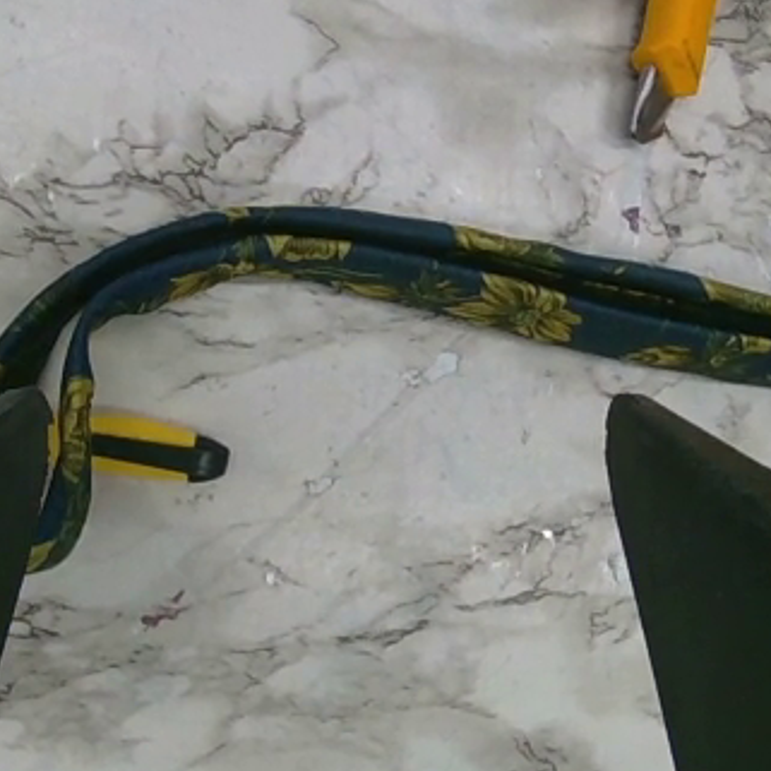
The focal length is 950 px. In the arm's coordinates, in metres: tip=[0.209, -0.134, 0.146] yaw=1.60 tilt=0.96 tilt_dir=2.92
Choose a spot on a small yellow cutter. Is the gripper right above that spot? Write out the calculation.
Small yellow cutter: at (133, 445)
Spot straight below the gripper: (193, 376)
Error right in the picture ~ -0.018 m
Error up in the picture ~ -0.018 m
Picture right, in the arm's axes = (cos(yaw), sin(yaw)) = (cos(1.60), sin(1.60)) = (-0.029, 1.000)
Picture up, in the arm's axes = (-sin(yaw), cos(yaw)) = (-1.000, -0.029)
Move = error right * picture right + error up * picture up = -0.018 * (-0.029, 1.000) + (-0.018) * (-1.000, -0.029) = (0.019, -0.017) m
New position = tip + move = (0.209, -0.134) + (0.019, -0.017) = (0.228, -0.151) m
Length of the move = sqrt(0.019**2 + (-0.017)**2) = 0.025 m
Lined up (within 0.02 m)? 0.025 >= 0.02, so no
